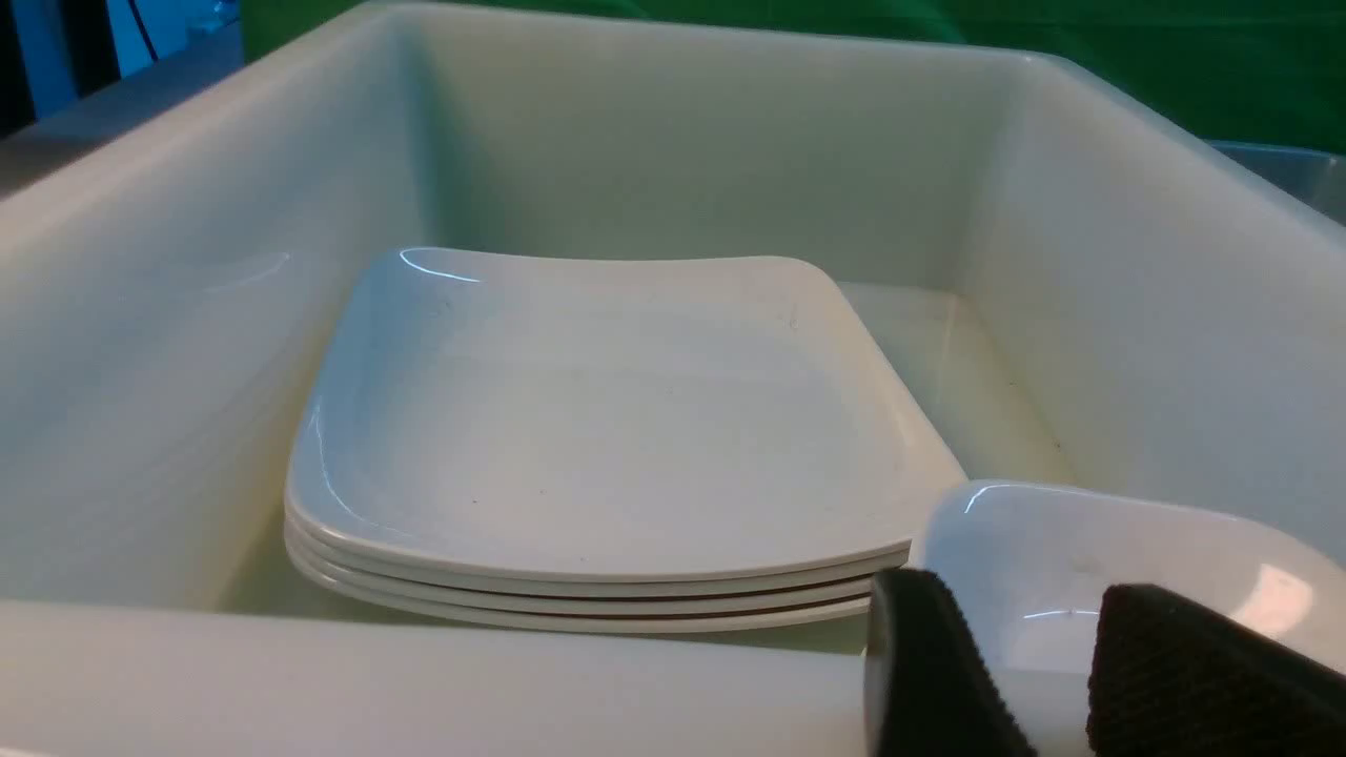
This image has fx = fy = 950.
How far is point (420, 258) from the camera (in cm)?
47.2
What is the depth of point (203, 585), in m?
0.315
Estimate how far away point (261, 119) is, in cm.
35.7
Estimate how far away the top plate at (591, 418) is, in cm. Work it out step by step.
Real span ≈ 23.2 cm
Opposite edges: (308, 409), (929, 426)
Span in pixels = √((929 − 308)² + (426 − 409)²) = 621 px
Distance = focal length × real span / span in pixels = 950 × 23.2 / 621 = 35.5 cm
